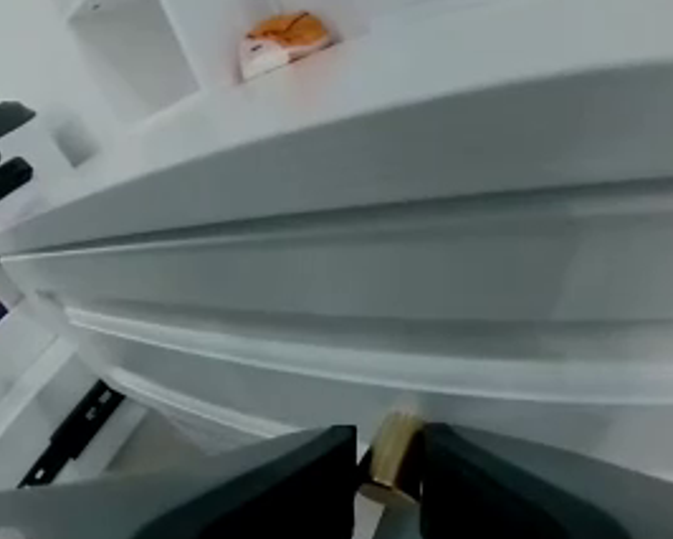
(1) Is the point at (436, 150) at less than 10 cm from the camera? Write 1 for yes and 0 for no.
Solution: 1
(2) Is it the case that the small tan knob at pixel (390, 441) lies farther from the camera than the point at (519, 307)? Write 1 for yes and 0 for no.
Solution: 1
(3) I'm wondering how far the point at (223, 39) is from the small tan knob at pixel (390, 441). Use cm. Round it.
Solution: 61 cm
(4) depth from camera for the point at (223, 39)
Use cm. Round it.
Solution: 52 cm
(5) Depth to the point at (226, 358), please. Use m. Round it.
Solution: 0.14 m
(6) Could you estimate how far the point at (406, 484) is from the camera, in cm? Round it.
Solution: 10 cm
